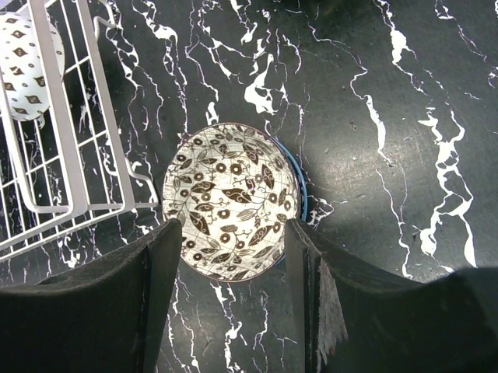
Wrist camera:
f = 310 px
Tell me the along-axis distance from the gripper's tips to the upright bowl @ (229, 198). Round it. Don't use digits. nine centimetres
